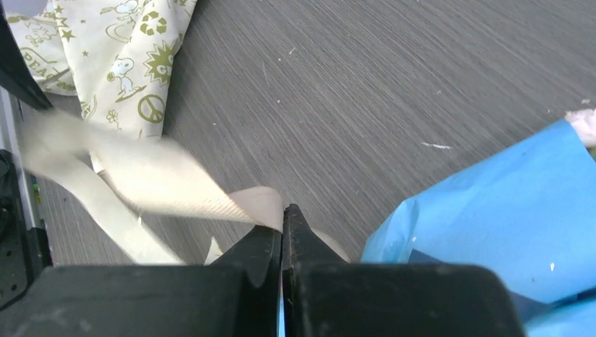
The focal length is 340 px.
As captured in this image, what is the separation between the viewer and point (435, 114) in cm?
30.5

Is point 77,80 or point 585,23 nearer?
point 585,23

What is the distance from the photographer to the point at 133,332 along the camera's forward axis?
3.0 cm

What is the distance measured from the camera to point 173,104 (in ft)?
1.251

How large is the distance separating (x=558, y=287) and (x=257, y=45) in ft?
1.142

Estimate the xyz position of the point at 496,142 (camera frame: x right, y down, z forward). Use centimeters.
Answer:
(16.6, -2.2, 28.3)

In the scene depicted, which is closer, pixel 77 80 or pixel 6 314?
pixel 6 314

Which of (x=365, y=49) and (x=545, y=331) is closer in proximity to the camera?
(x=545, y=331)

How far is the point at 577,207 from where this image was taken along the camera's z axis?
159 mm

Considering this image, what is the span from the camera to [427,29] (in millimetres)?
343

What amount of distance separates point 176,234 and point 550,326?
283 mm

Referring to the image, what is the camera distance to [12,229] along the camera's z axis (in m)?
0.349

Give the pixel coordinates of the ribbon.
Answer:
(188,187)

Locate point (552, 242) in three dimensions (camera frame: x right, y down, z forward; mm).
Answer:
(118, 34, 156)

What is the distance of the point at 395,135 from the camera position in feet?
1.006

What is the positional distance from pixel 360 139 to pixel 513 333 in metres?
0.287

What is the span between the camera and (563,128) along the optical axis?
196 mm

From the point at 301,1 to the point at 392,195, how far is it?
26.1cm
